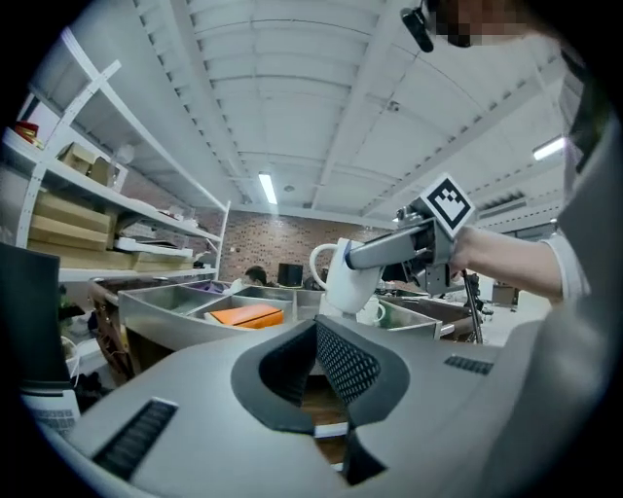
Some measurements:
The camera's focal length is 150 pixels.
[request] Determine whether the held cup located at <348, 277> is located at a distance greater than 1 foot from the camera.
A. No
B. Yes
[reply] A
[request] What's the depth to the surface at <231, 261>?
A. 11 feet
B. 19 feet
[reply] A
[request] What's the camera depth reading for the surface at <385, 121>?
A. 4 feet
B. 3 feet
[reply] A
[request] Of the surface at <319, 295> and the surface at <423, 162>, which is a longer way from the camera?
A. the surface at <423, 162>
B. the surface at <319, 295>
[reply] A
